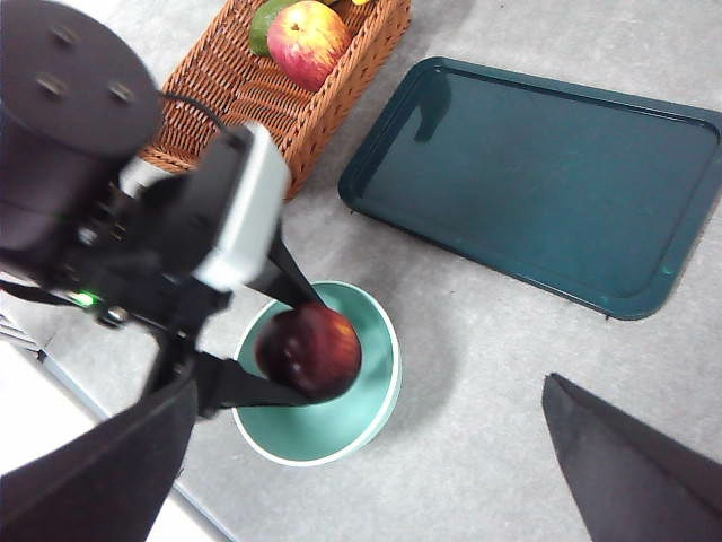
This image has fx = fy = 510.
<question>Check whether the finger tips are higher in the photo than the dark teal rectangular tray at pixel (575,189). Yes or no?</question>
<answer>no</answer>
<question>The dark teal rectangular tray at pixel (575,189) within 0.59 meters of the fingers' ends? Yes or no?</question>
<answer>yes</answer>
